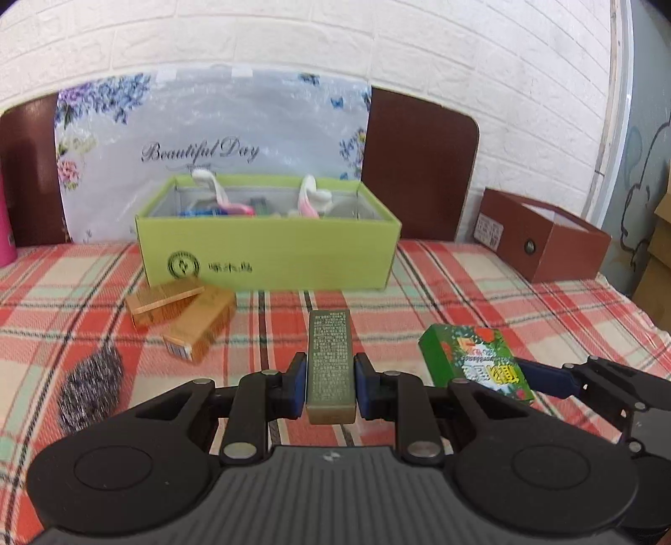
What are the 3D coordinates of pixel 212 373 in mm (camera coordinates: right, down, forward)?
(-97, 74, 237)

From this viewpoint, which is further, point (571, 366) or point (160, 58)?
point (160, 58)

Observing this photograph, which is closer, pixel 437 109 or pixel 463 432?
pixel 463 432

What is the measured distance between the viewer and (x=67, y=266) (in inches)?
12.65

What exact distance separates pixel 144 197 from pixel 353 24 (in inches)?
16.26

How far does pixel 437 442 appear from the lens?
0.06 m

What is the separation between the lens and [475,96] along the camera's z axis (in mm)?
447

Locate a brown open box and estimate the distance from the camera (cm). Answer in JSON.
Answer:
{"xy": [545, 235], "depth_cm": 40.7}

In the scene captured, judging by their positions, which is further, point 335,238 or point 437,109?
point 437,109

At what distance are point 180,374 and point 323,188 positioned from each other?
32.9 cm

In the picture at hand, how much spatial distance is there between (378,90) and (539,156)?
0.42m

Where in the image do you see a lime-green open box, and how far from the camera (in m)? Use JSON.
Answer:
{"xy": [269, 247], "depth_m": 0.313}

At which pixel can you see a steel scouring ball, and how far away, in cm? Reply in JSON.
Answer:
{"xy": [90, 388], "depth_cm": 15.9}

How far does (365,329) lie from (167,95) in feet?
1.31

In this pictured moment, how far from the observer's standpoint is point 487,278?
44.0 cm

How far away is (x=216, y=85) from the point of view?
0.34 meters

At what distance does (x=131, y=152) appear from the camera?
1.157ft

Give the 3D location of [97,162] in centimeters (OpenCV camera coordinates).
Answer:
(-34.6, -18.0, 34.0)

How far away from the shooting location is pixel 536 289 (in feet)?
1.44

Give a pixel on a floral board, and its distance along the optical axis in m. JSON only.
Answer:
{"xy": [210, 138], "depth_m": 0.379}

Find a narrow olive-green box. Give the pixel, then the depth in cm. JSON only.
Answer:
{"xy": [329, 361], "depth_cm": 13.6}

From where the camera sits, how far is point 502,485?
1.73 inches
